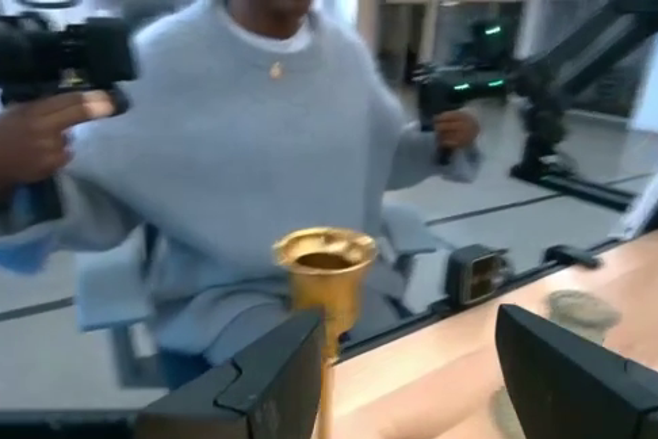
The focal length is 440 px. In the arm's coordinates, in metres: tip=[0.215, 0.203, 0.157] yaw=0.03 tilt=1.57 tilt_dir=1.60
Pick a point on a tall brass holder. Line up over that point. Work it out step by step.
Tall brass holder: at (326, 255)
Spot straight below the gripper: below the image
Error right in the image ≈ -0.025 m
Error up in the image ≈ 0.045 m
Image right, in the arm's axes = (cos(yaw), sin(yaw)) = (cos(0.03), sin(0.03)) = (1.000, 0.030)
Image up, in the arm's axes = (-sin(yaw), cos(yaw)) = (-0.030, 1.000)
Move = error right × image right + error up × image up = -0.025 × (1.000, 0.030) + 0.045 × (-0.030, 1.000) = (-0.026, 0.044) m
Target = tip + move = (0.215, 0.203) + (-0.026, 0.044) = (0.189, 0.247) m
Distance to move = √((-0.026)² + 0.044²) = 0.051 m
Lined up already (within 0.02 m)? 0.051 ≥ 0.02, so no
